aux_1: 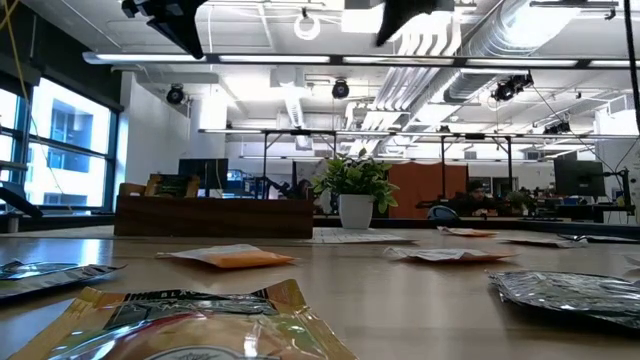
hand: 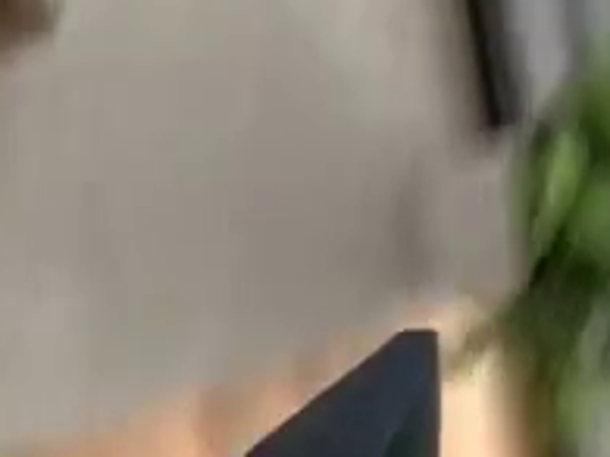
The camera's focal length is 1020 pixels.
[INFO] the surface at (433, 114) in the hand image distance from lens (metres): 0.483
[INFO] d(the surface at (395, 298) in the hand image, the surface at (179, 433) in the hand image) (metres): 0.118
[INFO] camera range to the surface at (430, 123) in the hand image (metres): 0.481
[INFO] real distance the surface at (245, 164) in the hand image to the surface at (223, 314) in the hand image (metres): 0.060
